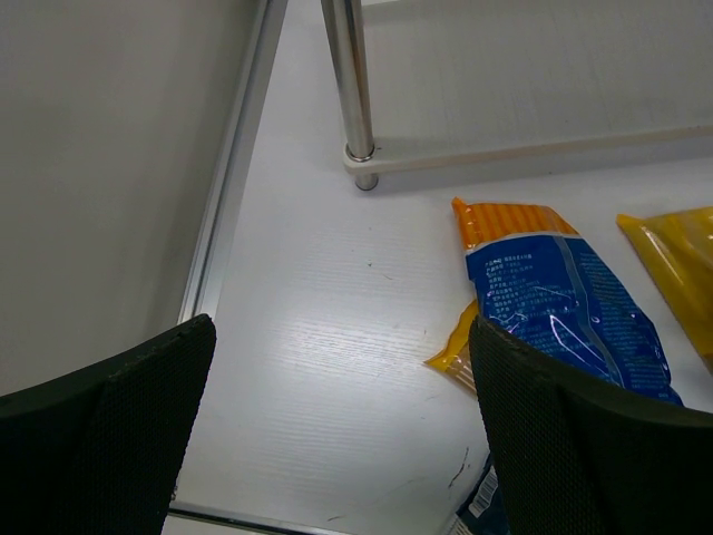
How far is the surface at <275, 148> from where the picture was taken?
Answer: approximately 51.4 centimeters
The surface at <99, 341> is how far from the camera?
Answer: approximately 40.6 centimeters
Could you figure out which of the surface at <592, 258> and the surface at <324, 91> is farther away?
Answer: the surface at <324, 91>
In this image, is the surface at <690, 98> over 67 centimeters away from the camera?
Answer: no
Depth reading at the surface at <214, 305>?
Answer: approximately 47.0 centimeters
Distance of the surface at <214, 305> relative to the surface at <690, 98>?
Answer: approximately 51.5 centimeters
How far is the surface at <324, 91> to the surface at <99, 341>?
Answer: approximately 36.9 centimeters
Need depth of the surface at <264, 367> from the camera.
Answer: approximately 44.5 centimeters
